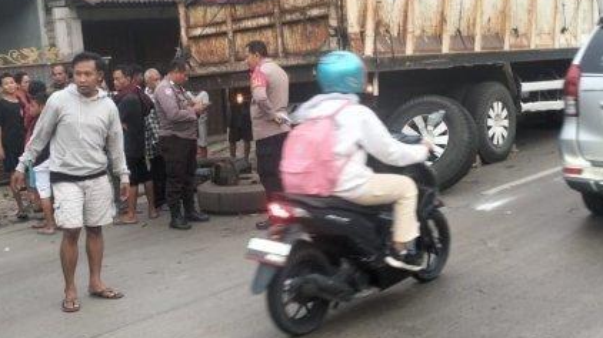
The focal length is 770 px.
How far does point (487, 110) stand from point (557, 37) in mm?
2009

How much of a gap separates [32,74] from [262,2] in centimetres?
512

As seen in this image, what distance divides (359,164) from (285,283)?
0.80 meters

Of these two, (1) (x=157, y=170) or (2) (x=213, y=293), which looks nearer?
(2) (x=213, y=293)

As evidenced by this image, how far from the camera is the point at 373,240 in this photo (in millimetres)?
4478

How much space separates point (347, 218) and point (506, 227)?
2.54 meters

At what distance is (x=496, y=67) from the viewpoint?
918cm

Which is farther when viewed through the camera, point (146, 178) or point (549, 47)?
point (549, 47)

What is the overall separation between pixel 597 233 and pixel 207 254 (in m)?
3.05

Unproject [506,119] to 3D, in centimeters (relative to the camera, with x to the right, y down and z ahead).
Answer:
(238, -58, 917)

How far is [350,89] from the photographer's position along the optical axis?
14.7 ft

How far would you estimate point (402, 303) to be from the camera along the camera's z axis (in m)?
4.83

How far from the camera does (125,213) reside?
325 inches

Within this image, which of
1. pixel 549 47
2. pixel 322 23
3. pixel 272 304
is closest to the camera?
pixel 272 304

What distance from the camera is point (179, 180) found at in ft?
24.4

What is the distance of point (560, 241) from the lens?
19.3ft

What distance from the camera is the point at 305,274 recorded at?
4294 mm

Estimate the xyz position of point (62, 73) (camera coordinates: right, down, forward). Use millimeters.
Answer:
(-2567, -1028, 8068)

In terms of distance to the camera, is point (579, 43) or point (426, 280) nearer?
point (426, 280)

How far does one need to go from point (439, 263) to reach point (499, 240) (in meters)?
1.10

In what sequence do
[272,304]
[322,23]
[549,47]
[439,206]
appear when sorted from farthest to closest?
[549,47]
[322,23]
[439,206]
[272,304]

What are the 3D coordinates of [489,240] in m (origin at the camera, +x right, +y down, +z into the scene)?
(1.45, 0.56, 6.11)

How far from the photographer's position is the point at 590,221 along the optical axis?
6.38 m
